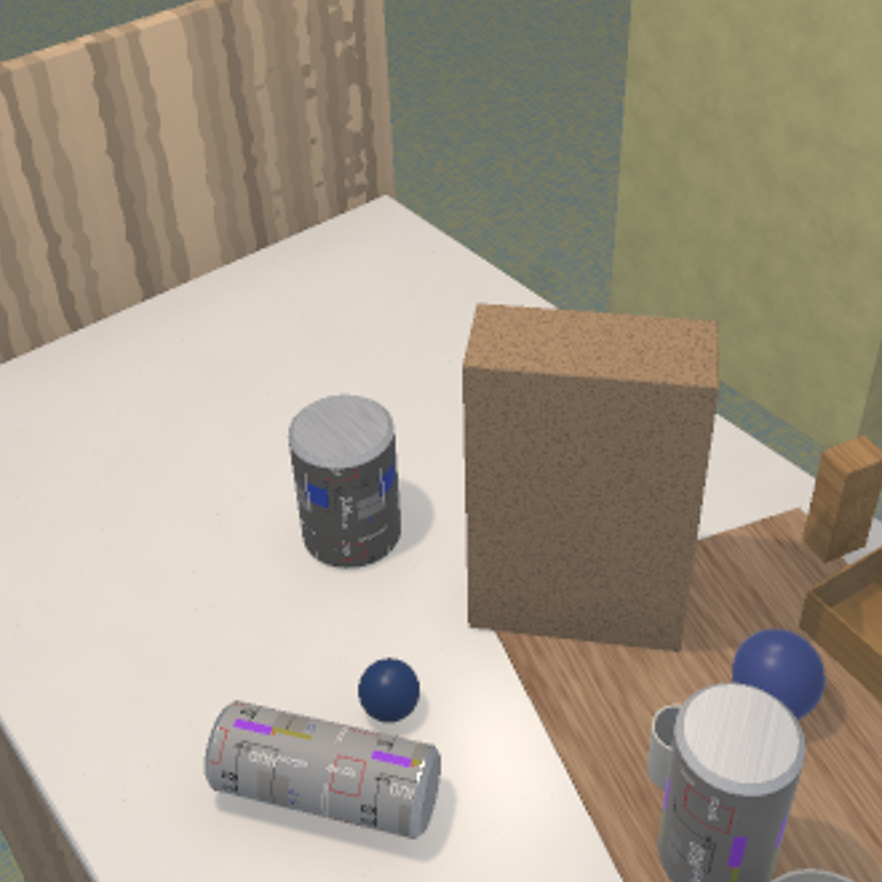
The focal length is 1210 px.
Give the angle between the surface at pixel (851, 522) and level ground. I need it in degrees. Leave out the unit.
90
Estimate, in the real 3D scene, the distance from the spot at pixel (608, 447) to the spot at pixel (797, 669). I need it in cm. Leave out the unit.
18
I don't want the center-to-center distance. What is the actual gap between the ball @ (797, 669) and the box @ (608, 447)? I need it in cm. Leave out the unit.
4
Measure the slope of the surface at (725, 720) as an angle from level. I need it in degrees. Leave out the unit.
0
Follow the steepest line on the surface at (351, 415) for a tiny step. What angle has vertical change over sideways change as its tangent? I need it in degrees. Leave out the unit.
0
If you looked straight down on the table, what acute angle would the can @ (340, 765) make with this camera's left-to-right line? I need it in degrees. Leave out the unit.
15
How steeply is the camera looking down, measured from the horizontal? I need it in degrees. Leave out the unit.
43
